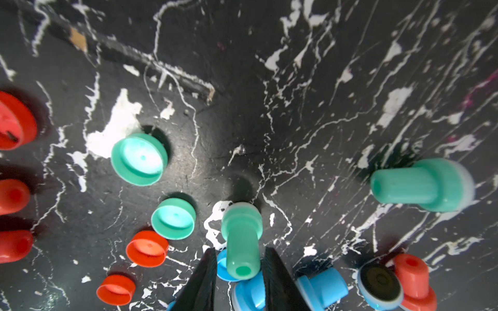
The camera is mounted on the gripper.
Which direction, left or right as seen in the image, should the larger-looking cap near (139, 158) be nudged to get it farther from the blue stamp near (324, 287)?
left
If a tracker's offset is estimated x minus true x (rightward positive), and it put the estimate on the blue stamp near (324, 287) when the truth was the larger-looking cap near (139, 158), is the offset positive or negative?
positive
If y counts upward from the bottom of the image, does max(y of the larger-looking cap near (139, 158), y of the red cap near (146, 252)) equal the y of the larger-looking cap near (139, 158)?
yes
